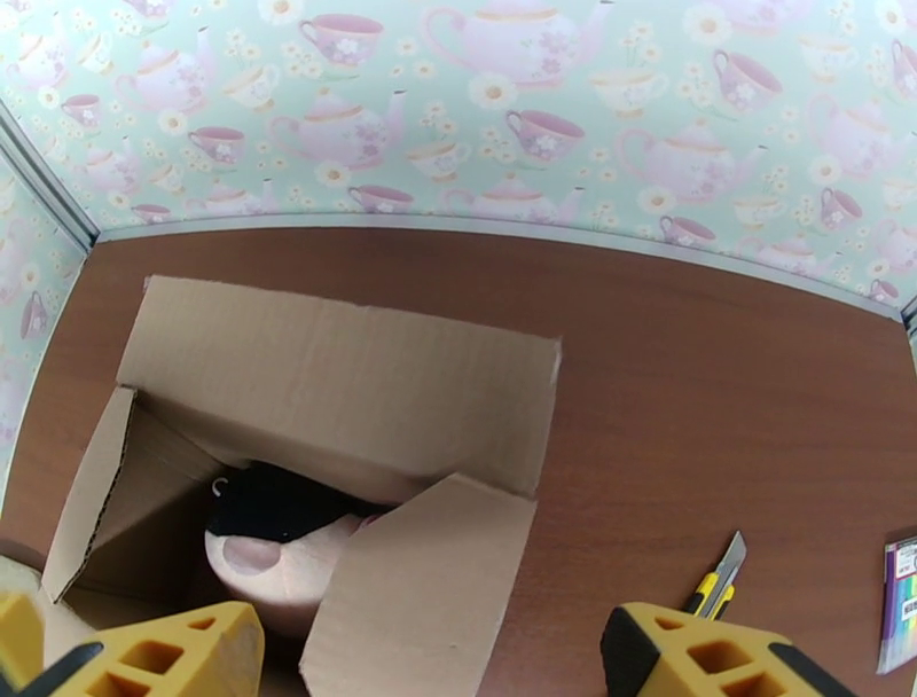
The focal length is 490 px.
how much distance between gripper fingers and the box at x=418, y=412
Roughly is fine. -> The straight-line distance between the gripper tips and the box at x=418, y=412 is 12 cm.
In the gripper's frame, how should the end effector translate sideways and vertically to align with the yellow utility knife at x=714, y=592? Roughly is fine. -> Aligning the claw with the yellow utility knife at x=714, y=592 in the gripper frame takes 20 cm to the right and 19 cm down.
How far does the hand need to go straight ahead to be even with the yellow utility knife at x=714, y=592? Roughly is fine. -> The approach-axis offset between the TCP and the yellow utility knife at x=714, y=592 is 13 cm.
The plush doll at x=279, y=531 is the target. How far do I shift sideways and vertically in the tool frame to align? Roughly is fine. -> Aligning the claw with the plush doll at x=279, y=531 in the gripper frame takes 9 cm to the left and 10 cm down.
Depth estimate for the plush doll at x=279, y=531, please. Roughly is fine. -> The depth of the plush doll at x=279, y=531 is 24 cm.
